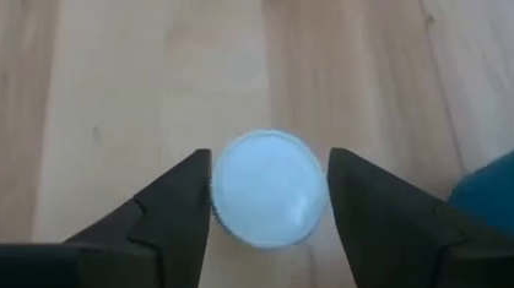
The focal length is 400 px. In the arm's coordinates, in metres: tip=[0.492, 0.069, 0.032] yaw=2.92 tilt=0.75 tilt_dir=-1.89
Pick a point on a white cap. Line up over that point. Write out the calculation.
White cap: at (269, 184)
Where the gripper would land: (273, 163)
Offset right in the image ≈ -0.003 m
Offset up in the image ≈ -0.008 m
Image right, in the arm's axes = (cos(yaw), sin(yaw)) = (cos(2.92), sin(2.92)) = (-0.976, 0.220)
Image up, in the arm's axes = (-sin(yaw), cos(yaw)) = (-0.220, -0.976)
Move = offset right * image right + offset up * image up = -0.003 * (-0.976, 0.220) + (-0.008) * (-0.220, -0.976) = (0.005, 0.007) m
Goal = tip + move = (0.492, 0.069) + (0.005, 0.007) = (0.497, 0.076) m
Length of the move = sqrt(0.005^2 + 0.007^2) = 0.009 m
Lined up before the move (within 0.02 m)? 0.009 < 0.02, so yes
